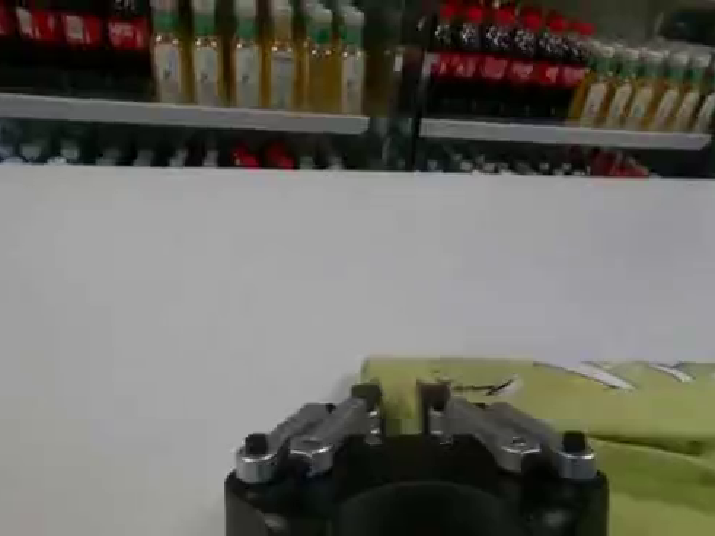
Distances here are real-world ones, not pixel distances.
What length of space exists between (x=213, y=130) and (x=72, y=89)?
303mm

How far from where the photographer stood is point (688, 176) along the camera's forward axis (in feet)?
4.66

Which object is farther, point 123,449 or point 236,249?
point 236,249

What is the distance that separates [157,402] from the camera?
0.26 meters

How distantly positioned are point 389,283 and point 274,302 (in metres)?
0.09

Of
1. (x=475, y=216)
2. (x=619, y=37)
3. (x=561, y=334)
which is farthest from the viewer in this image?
(x=619, y=37)

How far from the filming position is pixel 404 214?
49.5 cm

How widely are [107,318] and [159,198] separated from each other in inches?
7.15

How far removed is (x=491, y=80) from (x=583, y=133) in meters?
0.30

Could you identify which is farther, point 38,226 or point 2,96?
point 2,96

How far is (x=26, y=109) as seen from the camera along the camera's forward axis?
896 millimetres

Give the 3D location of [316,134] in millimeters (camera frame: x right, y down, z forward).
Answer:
(-103, -339, 1233)

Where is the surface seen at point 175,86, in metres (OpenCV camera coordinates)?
(-0.358, -0.357, 0.957)

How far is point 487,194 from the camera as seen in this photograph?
0.57m

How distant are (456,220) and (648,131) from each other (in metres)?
1.07

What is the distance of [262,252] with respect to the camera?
1.308 feet

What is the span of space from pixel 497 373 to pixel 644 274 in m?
0.26

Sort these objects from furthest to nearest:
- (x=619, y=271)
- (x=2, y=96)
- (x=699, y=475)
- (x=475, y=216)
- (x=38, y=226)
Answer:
(x=2, y=96) > (x=475, y=216) > (x=619, y=271) > (x=38, y=226) > (x=699, y=475)

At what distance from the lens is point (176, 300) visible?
333mm

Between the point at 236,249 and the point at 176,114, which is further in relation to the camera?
the point at 176,114

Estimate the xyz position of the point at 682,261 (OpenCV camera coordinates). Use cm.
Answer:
(33.7, -0.7, 48.6)

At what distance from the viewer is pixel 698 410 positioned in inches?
10.71

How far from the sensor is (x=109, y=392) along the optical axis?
258 mm
